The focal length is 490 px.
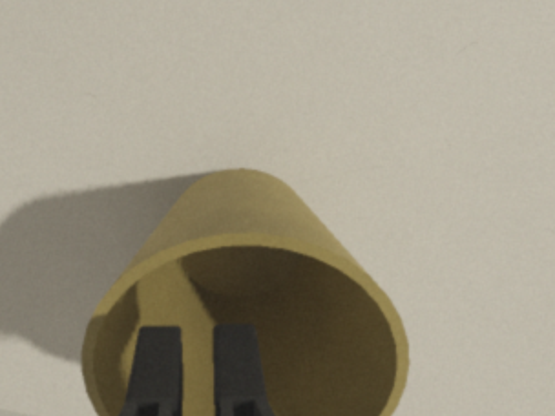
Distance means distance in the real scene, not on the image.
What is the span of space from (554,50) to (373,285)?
0.394 ft

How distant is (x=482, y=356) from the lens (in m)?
0.233

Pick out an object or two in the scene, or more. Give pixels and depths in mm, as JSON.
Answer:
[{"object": "cup", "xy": [291, 307], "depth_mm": 190}]

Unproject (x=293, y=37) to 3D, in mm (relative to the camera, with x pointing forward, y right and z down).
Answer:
(172, 4, -57)

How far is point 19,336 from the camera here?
209 mm

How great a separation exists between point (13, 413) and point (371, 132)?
21.6 centimetres

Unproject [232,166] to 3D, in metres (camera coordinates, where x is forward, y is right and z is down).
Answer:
(0.187, -0.017, -0.015)

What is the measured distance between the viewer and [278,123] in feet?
0.599

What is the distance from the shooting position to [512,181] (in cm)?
20.0

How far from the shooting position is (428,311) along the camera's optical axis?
0.724 feet

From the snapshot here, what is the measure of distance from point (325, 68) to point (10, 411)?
0.218 metres

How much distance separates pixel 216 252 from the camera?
0.644 feet

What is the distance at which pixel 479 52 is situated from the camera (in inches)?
7.09

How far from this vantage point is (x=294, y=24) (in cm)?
17.1
